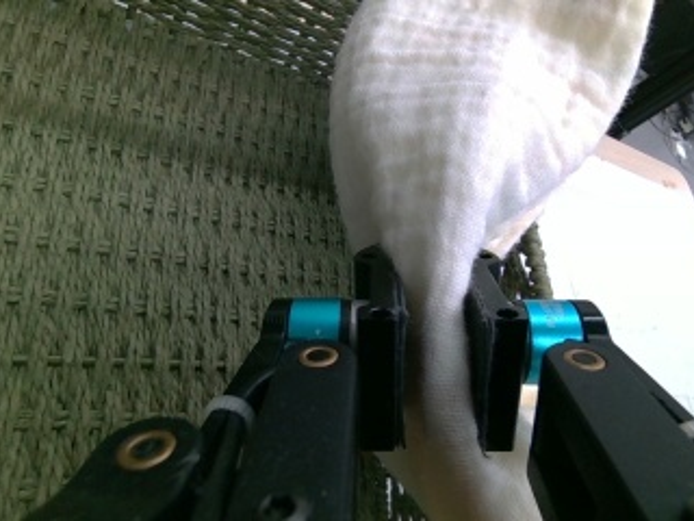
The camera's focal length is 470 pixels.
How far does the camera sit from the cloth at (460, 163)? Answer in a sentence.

In camera coordinates, the cloth at (460, 163) has a depth of 10.1 centimeters.

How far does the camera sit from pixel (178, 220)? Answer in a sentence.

In camera coordinates, pixel (178, 220) has a depth of 22.8 centimeters.

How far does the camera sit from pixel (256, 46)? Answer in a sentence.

In camera coordinates, pixel (256, 46) has a depth of 28.4 centimeters.

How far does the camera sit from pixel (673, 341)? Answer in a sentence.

In camera coordinates, pixel (673, 341) has a depth of 44.3 centimeters.

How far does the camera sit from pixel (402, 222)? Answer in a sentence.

In camera coordinates, pixel (402, 222) has a depth of 10.5 centimeters.

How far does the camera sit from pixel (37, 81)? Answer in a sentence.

In camera coordinates, pixel (37, 81) has a depth of 22.0 centimeters.

